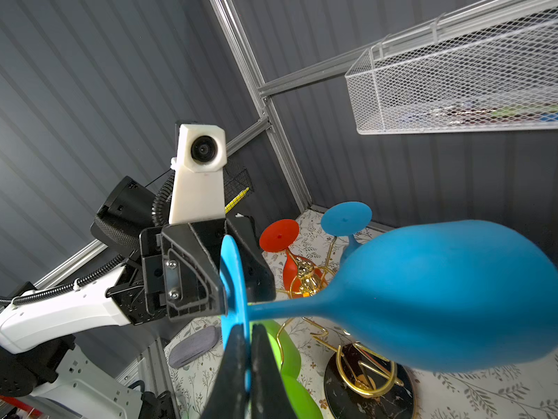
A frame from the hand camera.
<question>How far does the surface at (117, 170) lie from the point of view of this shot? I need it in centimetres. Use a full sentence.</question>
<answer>The z-distance from the camera to the surface at (117, 170) is 60.3 centimetres.</answer>
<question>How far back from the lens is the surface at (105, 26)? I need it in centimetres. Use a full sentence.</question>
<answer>The camera sees the surface at (105, 26) at a depth of 52.8 centimetres.</answer>
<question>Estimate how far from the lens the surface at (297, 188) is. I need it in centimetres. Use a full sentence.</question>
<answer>From where the picture was taken, the surface at (297, 188) is about 99.8 centimetres away.</answer>
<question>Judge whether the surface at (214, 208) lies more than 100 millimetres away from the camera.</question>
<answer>Yes</answer>
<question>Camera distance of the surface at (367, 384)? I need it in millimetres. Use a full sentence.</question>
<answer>Measured from the camera, the surface at (367, 384) is 462 millimetres away.</answer>
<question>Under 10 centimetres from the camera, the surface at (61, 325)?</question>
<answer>No</answer>
